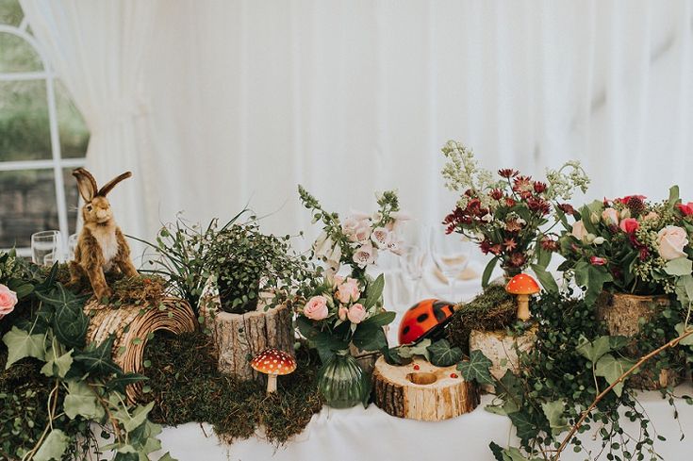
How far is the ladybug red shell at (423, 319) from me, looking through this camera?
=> Approximately 1.79 metres
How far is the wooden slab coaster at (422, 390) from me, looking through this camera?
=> Approximately 1.63 metres
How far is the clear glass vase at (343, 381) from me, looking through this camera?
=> Approximately 1.65 metres
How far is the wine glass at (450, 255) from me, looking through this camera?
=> Approximately 2.11 metres
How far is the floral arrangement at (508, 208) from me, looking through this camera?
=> Approximately 1.73 metres
